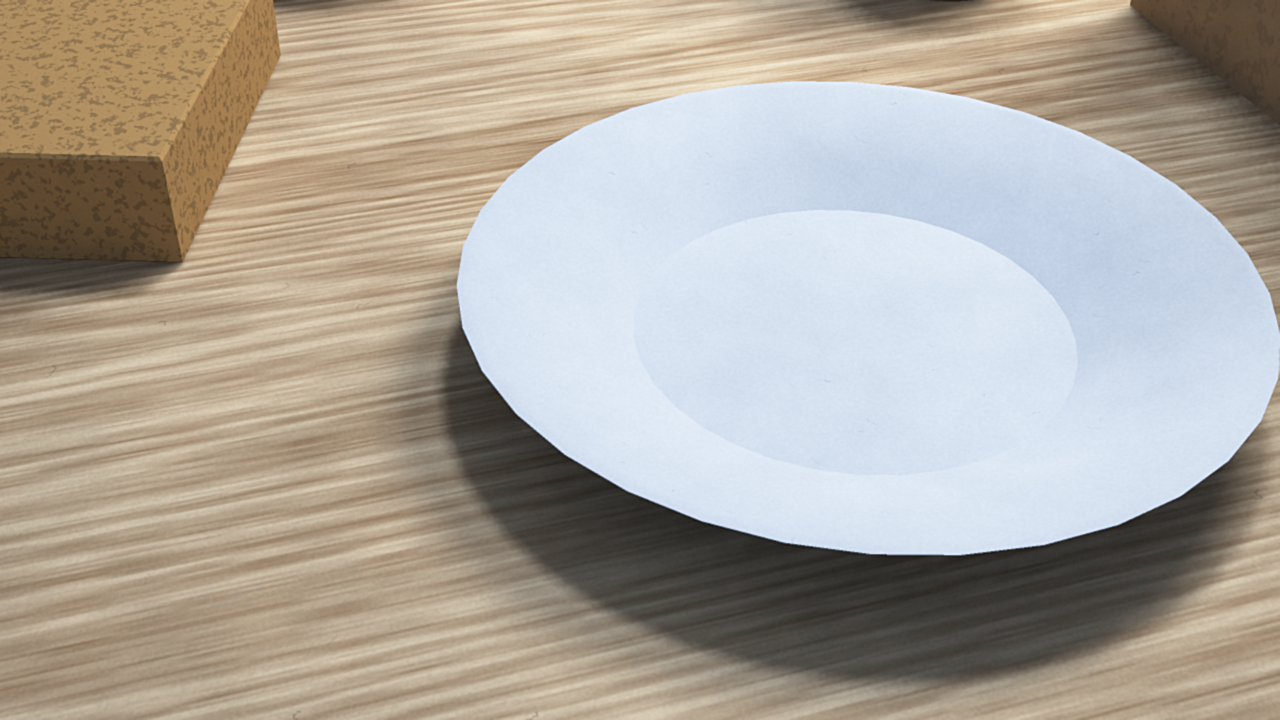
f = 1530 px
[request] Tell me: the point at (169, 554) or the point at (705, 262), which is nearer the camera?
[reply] point at (169, 554)
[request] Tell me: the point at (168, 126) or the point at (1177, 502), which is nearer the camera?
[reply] point at (1177, 502)
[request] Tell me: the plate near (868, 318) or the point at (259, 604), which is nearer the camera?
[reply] point at (259, 604)
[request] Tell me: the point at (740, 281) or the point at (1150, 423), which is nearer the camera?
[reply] point at (1150, 423)
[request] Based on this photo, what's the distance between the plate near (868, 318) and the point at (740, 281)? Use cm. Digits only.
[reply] 3.0
